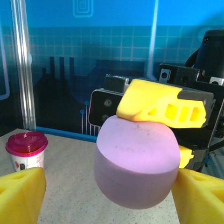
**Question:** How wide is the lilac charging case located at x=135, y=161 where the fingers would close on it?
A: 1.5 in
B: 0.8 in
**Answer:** A

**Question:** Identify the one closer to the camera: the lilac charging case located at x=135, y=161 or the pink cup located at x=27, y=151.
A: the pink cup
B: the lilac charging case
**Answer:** B

